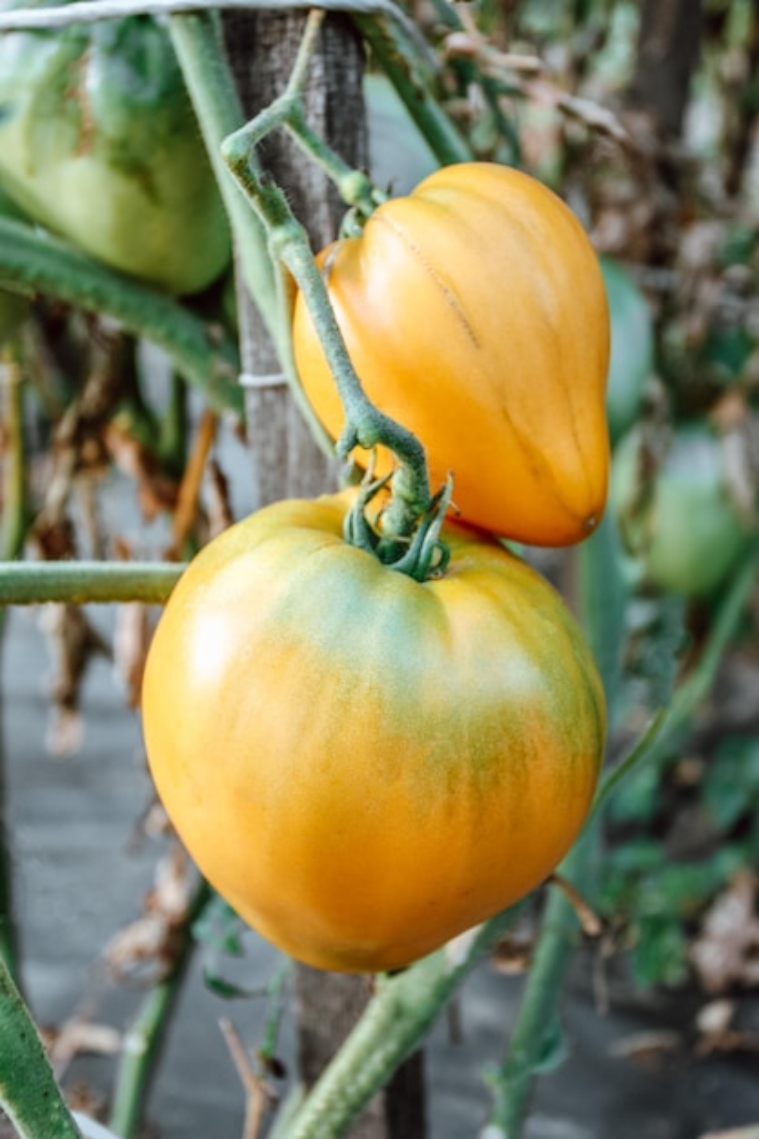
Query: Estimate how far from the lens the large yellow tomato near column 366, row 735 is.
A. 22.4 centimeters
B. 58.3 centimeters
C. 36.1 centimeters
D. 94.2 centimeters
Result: C. 36.1 centimeters
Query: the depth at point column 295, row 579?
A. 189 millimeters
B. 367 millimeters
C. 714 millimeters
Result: B. 367 millimeters
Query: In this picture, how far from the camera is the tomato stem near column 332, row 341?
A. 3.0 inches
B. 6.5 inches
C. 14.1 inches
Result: C. 14.1 inches
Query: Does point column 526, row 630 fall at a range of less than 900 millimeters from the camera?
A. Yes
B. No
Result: A. Yes
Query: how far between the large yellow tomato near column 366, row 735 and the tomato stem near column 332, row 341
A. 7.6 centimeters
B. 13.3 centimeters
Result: A. 7.6 centimeters
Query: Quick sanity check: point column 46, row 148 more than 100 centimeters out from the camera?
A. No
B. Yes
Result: A. No
